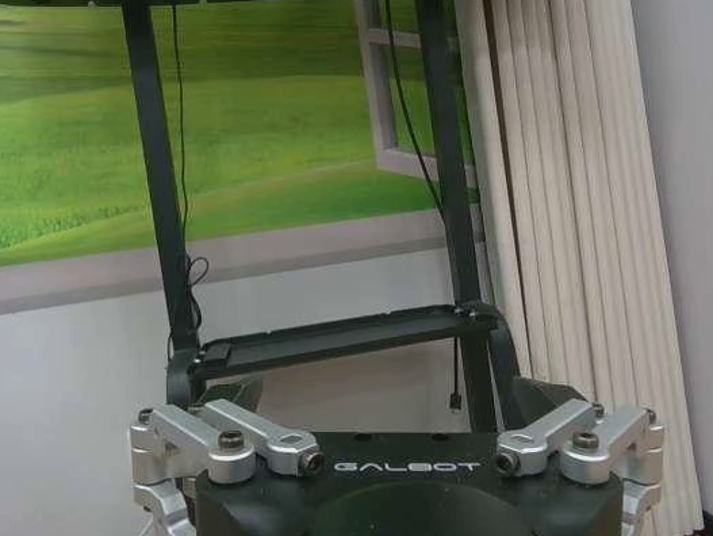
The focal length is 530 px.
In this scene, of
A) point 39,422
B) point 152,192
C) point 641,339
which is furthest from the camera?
point 641,339

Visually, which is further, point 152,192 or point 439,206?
point 439,206

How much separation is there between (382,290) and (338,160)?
0.28m

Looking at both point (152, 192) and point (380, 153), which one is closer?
point (152, 192)

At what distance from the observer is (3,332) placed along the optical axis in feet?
3.15

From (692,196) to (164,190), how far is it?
0.99 m

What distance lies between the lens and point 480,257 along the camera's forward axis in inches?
44.32

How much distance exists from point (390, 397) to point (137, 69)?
781 mm

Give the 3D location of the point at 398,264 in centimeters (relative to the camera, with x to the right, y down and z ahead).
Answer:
(8.8, -0.7, 111.4)

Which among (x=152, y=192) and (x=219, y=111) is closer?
(x=152, y=192)

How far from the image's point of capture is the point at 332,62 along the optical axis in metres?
1.07

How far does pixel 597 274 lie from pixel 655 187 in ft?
0.73

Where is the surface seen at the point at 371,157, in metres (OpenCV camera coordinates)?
(0.031, -0.228, 1.092)

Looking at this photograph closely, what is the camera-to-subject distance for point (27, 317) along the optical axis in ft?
3.17

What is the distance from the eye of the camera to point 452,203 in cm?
98.3

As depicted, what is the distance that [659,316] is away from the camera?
3.522ft

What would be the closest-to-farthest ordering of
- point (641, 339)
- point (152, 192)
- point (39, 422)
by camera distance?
point (152, 192), point (39, 422), point (641, 339)

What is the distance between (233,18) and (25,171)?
1.575 ft

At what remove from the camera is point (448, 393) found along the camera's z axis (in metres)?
1.13

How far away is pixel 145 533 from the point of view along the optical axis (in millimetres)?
1014

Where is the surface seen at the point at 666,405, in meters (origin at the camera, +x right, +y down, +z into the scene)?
(0.640, 0.284, 1.078)

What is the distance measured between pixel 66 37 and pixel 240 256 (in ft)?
1.66

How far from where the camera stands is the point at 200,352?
2.979 ft
